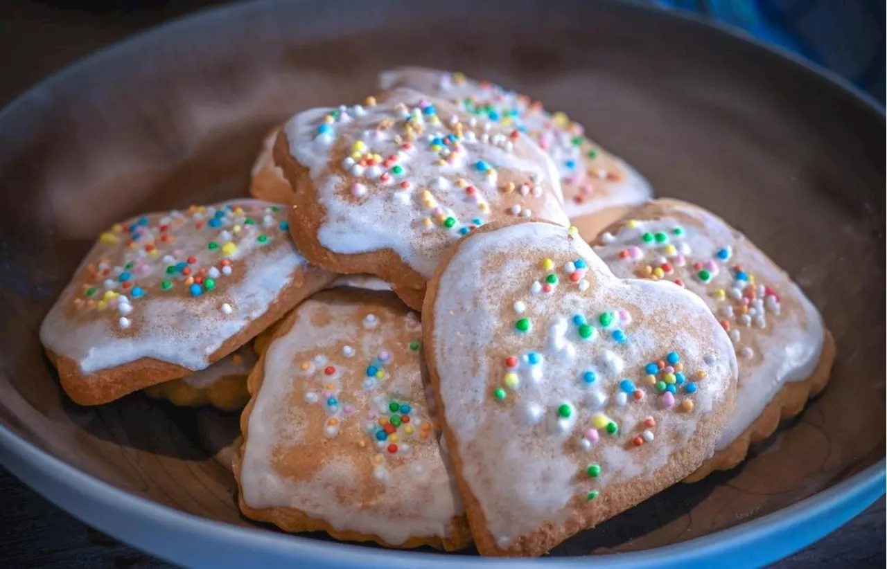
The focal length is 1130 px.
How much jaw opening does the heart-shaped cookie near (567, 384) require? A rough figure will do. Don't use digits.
Six centimetres.
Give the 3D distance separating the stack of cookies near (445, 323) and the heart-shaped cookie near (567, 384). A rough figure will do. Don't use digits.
Three centimetres.
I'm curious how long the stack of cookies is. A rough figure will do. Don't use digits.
Sixteen centimetres.
